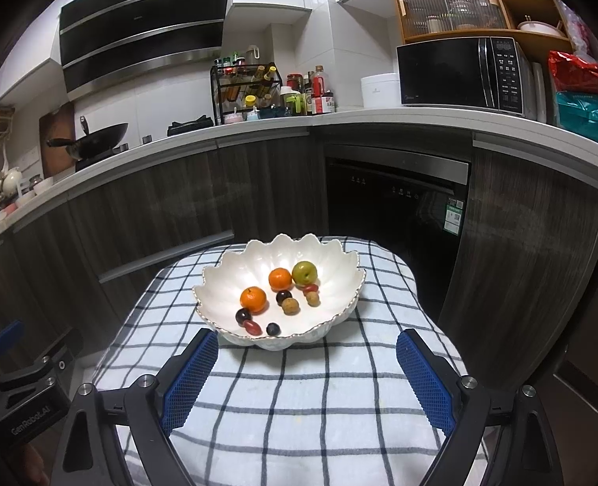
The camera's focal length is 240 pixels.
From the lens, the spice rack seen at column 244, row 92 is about 107.6 cm away.
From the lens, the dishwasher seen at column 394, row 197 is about 65.5 cm away.
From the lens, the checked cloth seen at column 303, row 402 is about 24.2 cm away.
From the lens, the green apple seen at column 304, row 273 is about 42.6 cm away.
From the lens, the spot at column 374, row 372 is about 26.7 cm away.
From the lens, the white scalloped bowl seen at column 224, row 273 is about 45.0 cm away.
